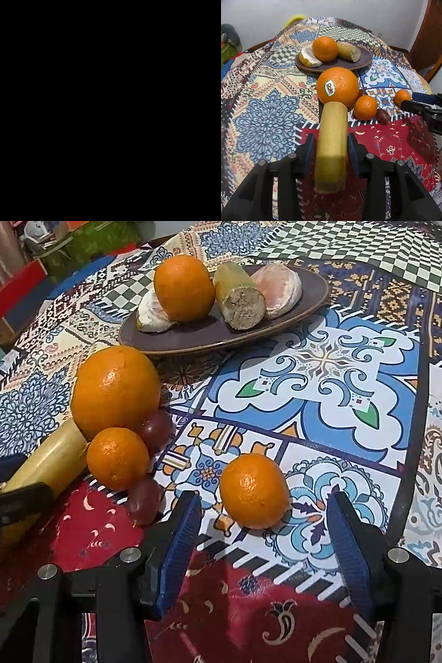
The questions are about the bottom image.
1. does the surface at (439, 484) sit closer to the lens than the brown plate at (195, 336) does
yes
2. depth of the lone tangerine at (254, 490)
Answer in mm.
119 millimeters
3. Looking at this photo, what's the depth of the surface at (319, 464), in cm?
14.2 centimeters
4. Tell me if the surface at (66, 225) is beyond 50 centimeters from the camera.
yes
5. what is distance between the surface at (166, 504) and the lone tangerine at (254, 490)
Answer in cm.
5.8 centimeters
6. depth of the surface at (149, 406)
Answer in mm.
180 millimeters
